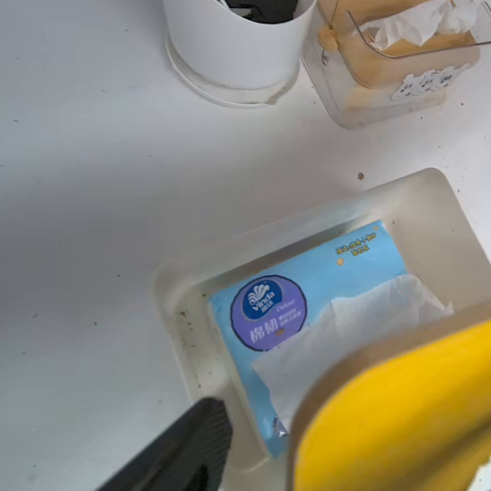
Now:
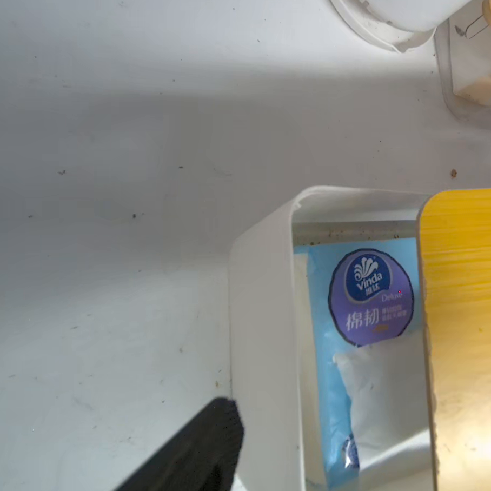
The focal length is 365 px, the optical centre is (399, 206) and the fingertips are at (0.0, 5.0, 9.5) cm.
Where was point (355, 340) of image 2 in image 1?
[261, 347]
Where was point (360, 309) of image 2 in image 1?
[259, 323]
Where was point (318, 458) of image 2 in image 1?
[256, 440]
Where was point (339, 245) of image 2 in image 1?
[233, 286]
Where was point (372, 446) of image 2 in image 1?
[292, 416]
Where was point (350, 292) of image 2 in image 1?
[248, 315]
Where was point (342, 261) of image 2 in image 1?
[237, 295]
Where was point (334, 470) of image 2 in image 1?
[272, 442]
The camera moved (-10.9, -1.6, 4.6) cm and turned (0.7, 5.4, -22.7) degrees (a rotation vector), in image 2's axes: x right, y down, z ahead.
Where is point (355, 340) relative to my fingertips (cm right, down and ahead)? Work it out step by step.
Match in image 1: (261, 347)
Lens distortion: small
Corrected for the turn = (261, 347) rotated by (-0.7, -5.4, 22.7) degrees = (172, 284)
Shift in x = 172 − 355 = -183 px
Pixels from centre = 172 − 399 = -227 px
Depth = (focal length × move right − pixels from centre × move ahead) ÷ shift = (365 × (-10.9) − (-227) × 4.6) ÷ (-183) = (-3978.5 − (-1044.2)) ÷ (-183) = -2934.3 ÷ (-183) = 16.0 cm
Right of the camera ≈ -1.9 cm
Down from the camera ≈ 5.5 cm
Offset = (right, down, depth) − fingertips = (-1.9, 5.5, 16.0) − (0.0, 5.0, 9.5) = (-1.9, 0.5, 6.5) cm
If I closed now, would that point be between the fingertips? no
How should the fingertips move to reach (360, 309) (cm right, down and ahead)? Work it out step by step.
Match in image 1: (259, 323)
Lens distortion: small
Corrected for the turn = (259, 323) rotated by (-0.7, -5.4, 22.7) degrees = (181, 260)
Shift in x = 181 − 360 = -179 px
Pixels from centre = 181 − 399 = -218 px
Depth = (focal length × move right − pixels from centre × move ahead) ÷ shift = (365 × (-10.9) − (-218) × 4.6) ÷ (-179) = (-3978.5 − (-1002.8)) ÷ (-179) = -2975.7 ÷ (-179) = 16.6 cm
Right of the camera ≈ -1.8 cm
Down from the camera ≈ 4.4 cm
Offset = (right, down, depth) − fingertips = (-1.8, 4.4, 16.6) − (0.0, 5.0, 9.5) = (-1.8, -0.6, 7.1) cm
If I closed now, would that point be between the fingertips? no
